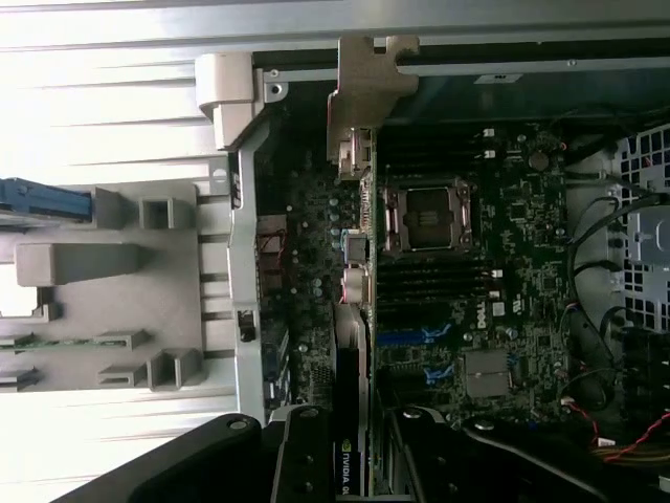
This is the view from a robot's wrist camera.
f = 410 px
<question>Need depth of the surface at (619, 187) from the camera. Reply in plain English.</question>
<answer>Looking through the camera, the surface at (619, 187) is about 16.6 in away.</answer>
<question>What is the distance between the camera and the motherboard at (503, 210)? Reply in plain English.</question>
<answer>The range from the camera to the motherboard at (503, 210) is 16.1 in.</answer>
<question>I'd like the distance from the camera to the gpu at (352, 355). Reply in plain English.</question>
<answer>The gpu at (352, 355) sits 5.4 in from the camera.</answer>
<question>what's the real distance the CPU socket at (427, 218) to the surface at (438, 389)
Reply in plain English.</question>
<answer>The real-world distance between the CPU socket at (427, 218) and the surface at (438, 389) is approximately 6.7 in.</answer>
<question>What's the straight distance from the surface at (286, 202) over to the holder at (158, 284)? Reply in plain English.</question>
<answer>The Euclidean distance from the surface at (286, 202) to the holder at (158, 284) measures 6.1 in.</answer>
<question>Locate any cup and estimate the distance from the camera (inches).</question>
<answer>I'd need a view that shows the cup, and this one doesn't.</answer>
